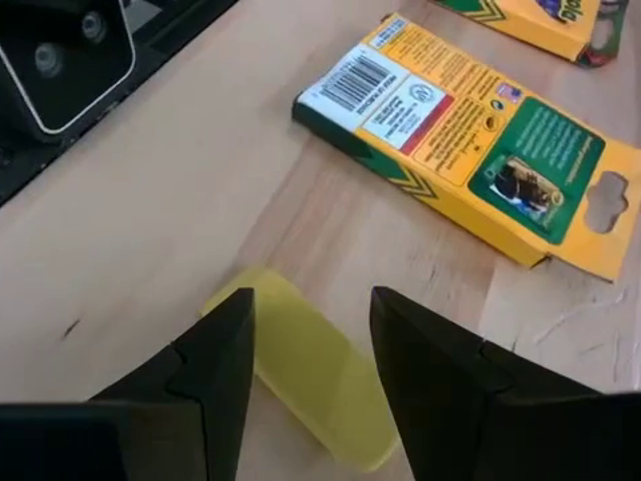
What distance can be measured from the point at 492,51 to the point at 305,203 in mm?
129

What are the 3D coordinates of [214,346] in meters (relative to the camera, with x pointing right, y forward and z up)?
(-0.018, 0.073, -0.018)

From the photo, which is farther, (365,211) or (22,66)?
(365,211)

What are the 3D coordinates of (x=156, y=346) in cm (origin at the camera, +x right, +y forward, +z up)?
(-4.3, 11.2, -2.8)

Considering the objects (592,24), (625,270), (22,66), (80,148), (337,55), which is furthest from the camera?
(592,24)

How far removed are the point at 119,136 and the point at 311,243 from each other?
74 mm

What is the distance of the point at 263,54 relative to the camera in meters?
0.175

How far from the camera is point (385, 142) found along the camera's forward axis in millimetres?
149

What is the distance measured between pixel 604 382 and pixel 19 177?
18.4 cm

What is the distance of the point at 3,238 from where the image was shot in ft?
0.380

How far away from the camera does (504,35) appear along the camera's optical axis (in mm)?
215

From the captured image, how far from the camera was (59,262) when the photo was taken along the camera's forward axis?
11.6 cm

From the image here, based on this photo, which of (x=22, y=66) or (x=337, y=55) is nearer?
(x=22, y=66)

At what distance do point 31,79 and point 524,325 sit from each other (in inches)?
6.19

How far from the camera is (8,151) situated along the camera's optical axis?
124 mm

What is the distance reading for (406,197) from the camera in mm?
154

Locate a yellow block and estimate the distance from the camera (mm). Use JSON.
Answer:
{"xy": [314, 368], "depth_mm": 111}

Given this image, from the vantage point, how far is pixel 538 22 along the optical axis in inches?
8.22
